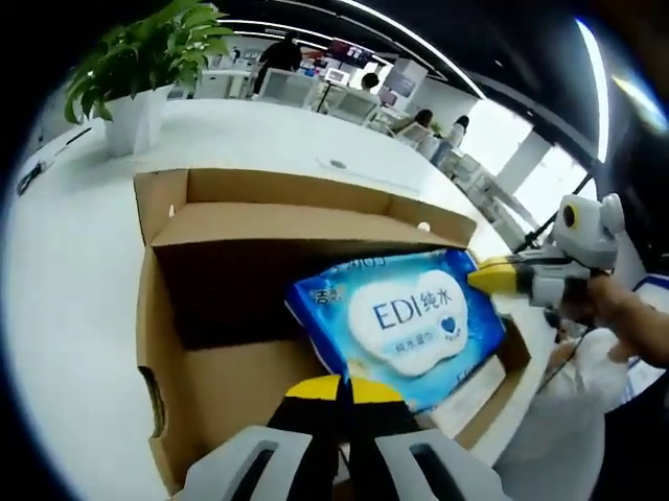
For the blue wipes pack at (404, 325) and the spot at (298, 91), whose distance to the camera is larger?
the spot at (298, 91)

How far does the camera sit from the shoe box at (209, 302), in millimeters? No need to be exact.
129 mm

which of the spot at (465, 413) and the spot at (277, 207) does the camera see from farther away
the spot at (277, 207)

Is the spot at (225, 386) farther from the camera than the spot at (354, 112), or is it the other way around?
the spot at (354, 112)

